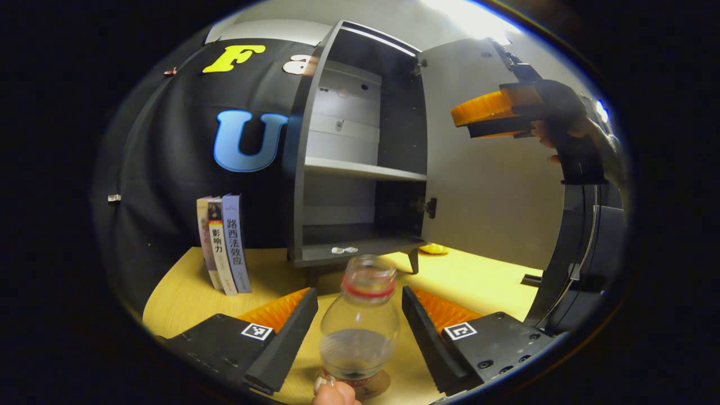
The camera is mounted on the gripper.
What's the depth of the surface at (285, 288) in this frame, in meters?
0.397m.
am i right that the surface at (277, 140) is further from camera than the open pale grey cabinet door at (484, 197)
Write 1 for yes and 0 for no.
1
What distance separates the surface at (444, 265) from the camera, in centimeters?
58.2cm.
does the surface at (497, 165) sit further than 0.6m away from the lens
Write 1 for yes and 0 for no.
0
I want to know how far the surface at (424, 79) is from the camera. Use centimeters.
43.0cm.
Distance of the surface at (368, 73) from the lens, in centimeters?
63.6cm.
